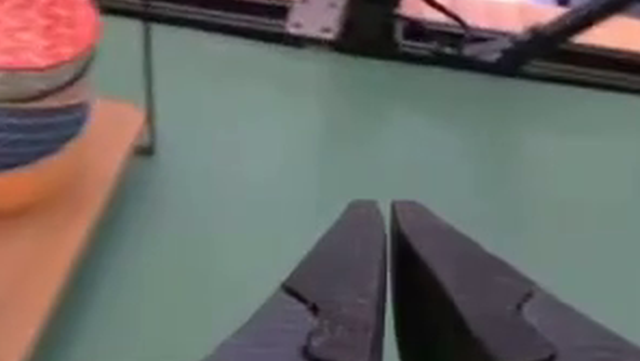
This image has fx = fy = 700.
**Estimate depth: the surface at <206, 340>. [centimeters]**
46.3 cm.

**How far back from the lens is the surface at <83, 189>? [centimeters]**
48.5 cm.

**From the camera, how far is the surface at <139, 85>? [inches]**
25.7 in.

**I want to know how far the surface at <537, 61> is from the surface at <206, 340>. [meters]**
0.476 m.

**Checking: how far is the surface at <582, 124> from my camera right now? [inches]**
27.0 in.

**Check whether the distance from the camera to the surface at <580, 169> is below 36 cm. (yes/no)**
No.

